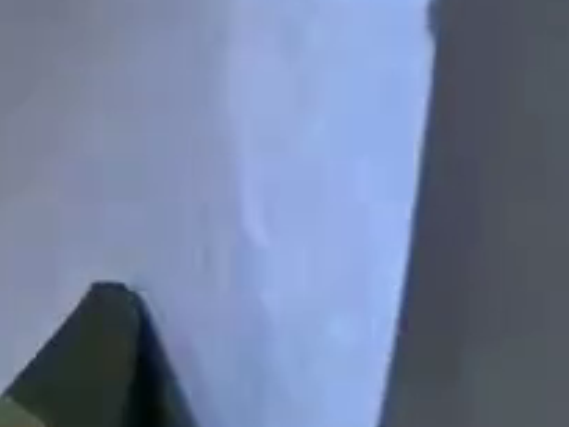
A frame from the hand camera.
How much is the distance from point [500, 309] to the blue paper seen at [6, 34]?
11.5 cm or so.
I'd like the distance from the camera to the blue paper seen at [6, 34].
About 18.7 cm from the camera.
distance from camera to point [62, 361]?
Estimated at 7.9 cm.
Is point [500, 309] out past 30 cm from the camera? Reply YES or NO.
NO
